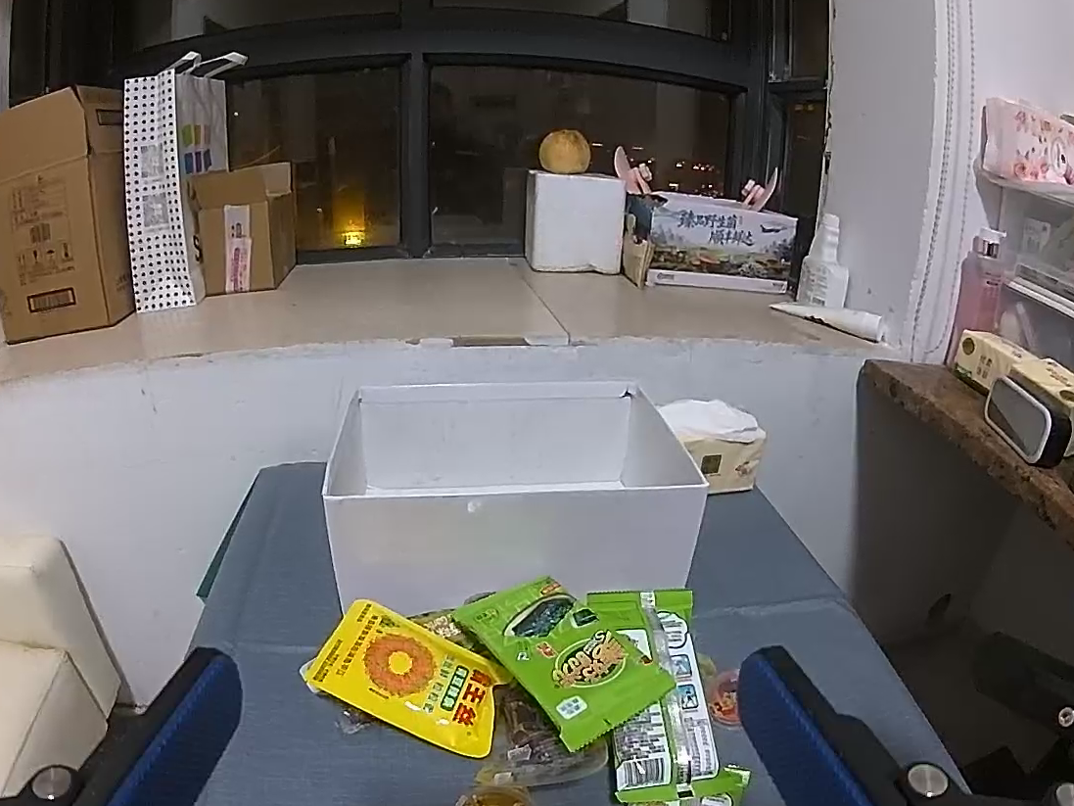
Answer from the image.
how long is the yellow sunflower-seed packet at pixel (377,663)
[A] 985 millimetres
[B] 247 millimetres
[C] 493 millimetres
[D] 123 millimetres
D
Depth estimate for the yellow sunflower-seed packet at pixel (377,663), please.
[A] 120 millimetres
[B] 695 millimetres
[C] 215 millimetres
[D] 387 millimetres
D
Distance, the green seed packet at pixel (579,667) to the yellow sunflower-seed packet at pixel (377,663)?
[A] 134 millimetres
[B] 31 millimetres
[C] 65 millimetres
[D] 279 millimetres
A
